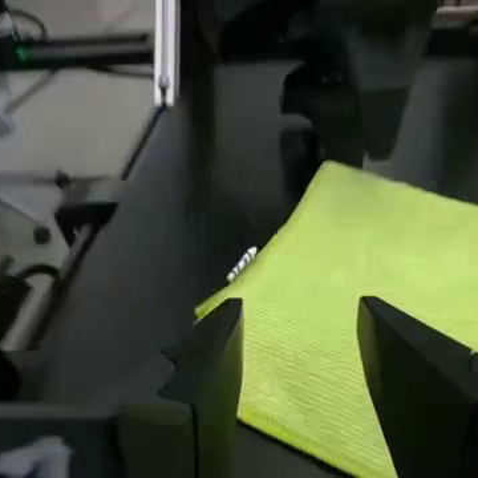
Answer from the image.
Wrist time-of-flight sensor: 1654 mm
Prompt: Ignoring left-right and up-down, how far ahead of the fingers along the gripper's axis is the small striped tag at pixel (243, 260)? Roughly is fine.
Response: 0.11 m

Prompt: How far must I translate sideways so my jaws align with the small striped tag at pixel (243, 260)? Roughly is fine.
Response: left by 0.02 m

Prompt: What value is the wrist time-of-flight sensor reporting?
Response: The wrist time-of-flight sensor reports 1654 mm.

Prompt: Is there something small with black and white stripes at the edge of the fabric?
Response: Yes, there is.

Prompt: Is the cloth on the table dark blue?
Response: No, it's yellow-green.

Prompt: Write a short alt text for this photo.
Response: A bright cloth lies on a dark surface in front of a pair of black gripper jaws.

